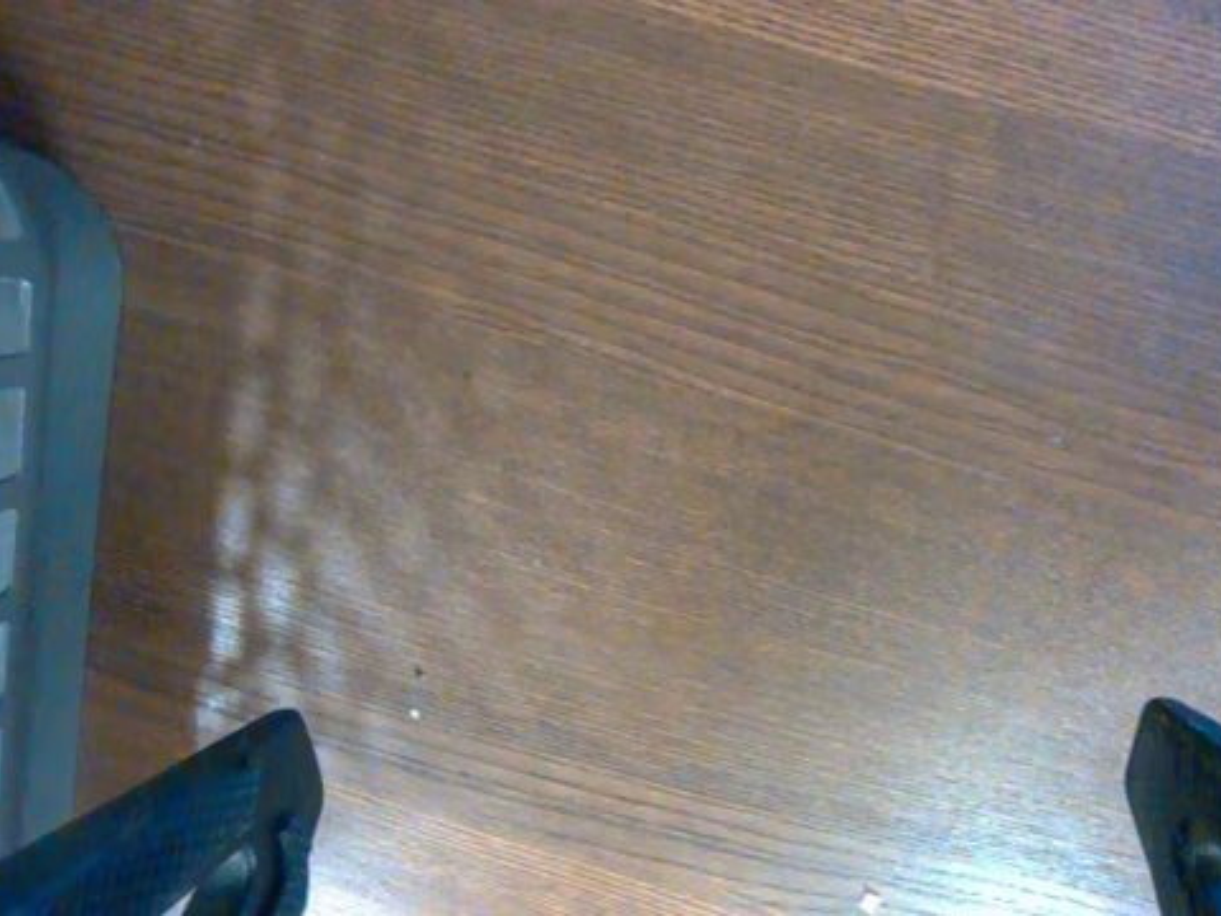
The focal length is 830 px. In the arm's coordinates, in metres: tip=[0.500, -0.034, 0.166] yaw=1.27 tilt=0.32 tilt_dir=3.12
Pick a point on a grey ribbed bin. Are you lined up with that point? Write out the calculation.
Grey ribbed bin: pixel (19, 276)
Going straight down, the gripper lands at: (777, 484)
Offset right in the picture ≈ -0.208 m
Offset up in the picture ≈ 0.062 m
Picture right, in the arm's axes = (cos(yaw), sin(yaw)) = (cos(1.27), sin(1.27)) = (0.296, 0.955)
Picture up, in the arm's axes = (-sin(yaw), cos(yaw)) = (-0.955, 0.296)
Move = offset right × picture right + offset up × picture up = -0.208 × (0.296, 0.955) + 0.062 × (-0.955, 0.296) = (-0.121, -0.180) m
Goal = tip + move = (0.500, -0.034) + (-0.121, -0.180) = (0.379, -0.214) m
Distance to move = √((-0.121)² + (-0.180)²) = 0.217 m
Lined up (within 0.02 m)? 0.217 ≥ 0.02, so no
